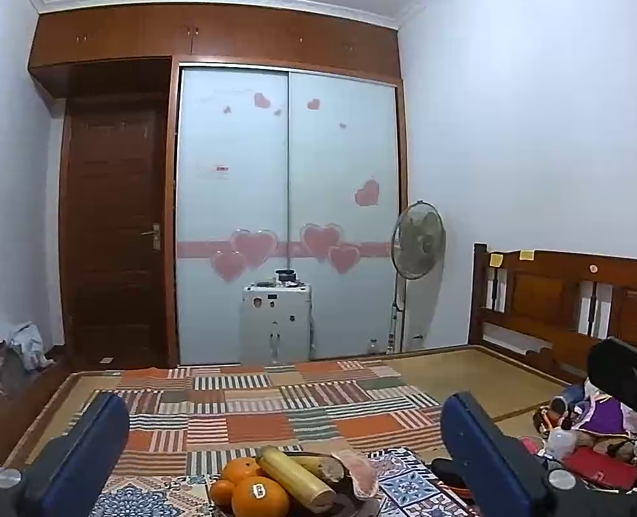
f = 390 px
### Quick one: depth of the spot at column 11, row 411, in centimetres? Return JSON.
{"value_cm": 72.3}

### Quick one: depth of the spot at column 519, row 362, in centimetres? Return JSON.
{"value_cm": 158.7}

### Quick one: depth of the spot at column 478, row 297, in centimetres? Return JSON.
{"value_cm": 188.8}

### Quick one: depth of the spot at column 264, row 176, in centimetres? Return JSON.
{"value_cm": 238.0}

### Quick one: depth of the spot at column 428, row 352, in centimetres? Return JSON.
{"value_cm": 181.4}

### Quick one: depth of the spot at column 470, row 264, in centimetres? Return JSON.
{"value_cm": 200.4}

